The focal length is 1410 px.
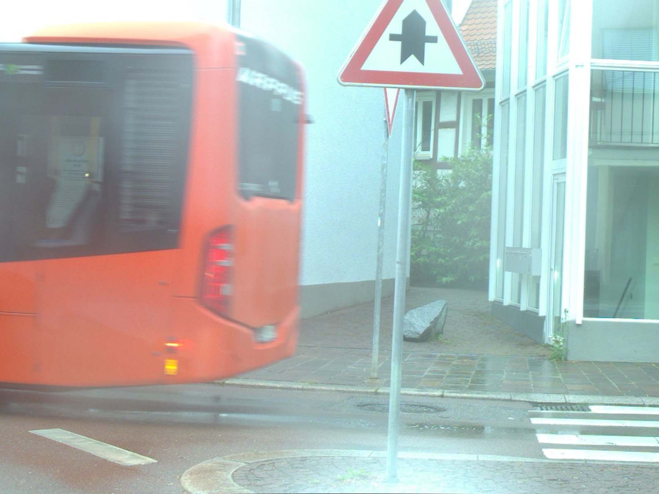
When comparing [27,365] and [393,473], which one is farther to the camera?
[27,365]

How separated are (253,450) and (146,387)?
1161 mm

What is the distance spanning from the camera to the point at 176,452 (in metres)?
9.39

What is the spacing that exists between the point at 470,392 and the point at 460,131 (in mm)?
15758

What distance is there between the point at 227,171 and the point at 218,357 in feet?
4.37

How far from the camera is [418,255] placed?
80.5 feet

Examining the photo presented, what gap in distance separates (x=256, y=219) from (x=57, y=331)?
5.69 feet

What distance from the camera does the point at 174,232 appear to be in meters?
10.3

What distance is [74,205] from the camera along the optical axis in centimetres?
1093

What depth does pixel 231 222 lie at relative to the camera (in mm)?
10135

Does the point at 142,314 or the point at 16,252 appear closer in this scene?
the point at 142,314

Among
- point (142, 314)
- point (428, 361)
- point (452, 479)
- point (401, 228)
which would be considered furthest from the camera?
point (401, 228)

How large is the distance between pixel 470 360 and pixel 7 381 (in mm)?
7065

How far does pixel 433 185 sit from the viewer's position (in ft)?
96.7

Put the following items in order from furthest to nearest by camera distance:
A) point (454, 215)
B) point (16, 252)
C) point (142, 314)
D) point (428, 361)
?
1. point (454, 215)
2. point (428, 361)
3. point (16, 252)
4. point (142, 314)

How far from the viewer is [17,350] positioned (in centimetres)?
1055

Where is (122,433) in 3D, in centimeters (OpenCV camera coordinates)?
(-149, 133, 1012)

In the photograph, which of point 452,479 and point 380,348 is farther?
point 380,348

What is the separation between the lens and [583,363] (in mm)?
16096

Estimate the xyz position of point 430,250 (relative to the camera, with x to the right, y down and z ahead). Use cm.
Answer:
(191, 8, 2677)

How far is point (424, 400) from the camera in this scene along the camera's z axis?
13182 mm

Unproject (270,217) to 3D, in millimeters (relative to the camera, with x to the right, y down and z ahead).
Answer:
(-423, -211, 10155)

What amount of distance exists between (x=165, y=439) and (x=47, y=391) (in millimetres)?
1180
